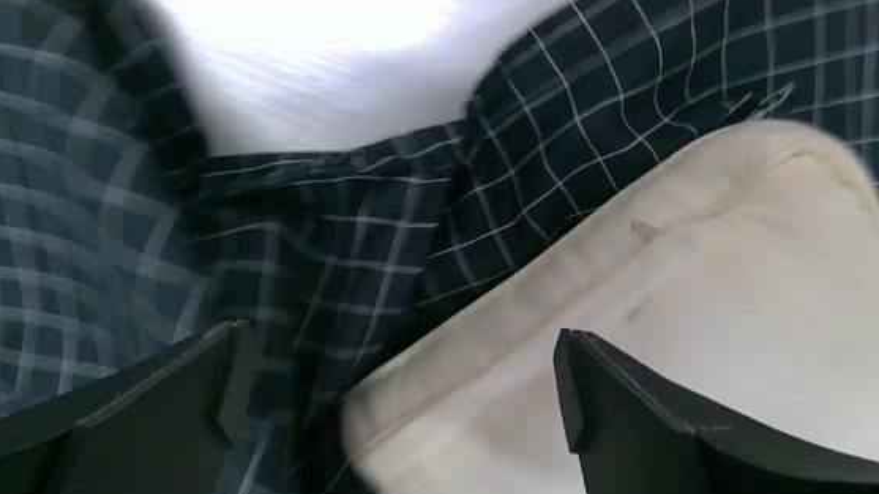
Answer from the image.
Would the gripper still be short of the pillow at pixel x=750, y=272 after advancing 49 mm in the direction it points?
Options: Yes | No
No
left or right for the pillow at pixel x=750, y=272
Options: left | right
right
